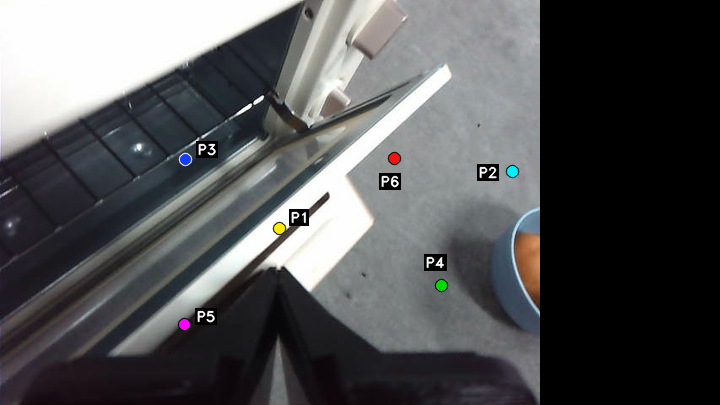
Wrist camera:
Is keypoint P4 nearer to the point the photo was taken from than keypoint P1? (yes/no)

No.

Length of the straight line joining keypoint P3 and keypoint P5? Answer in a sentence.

Keypoint P3 and keypoint P5 sit about 0.192 metres from each other.

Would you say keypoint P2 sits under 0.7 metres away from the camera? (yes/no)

Yes.

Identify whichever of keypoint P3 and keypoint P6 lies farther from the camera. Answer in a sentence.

Between keypoint P3 and keypoint P6, the object deeper in the scene is keypoint P6.

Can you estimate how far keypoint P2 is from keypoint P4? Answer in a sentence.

In the real scene, keypoint P4 and keypoint P2 are separated by 0.166 metres, point to point.

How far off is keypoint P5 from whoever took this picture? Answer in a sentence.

The depth at keypoint P5 is 0.103 metres.

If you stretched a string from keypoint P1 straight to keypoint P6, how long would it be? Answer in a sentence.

Measured in 3D, the distance from keypoint P1 to keypoint P6 is 0.293 metres.

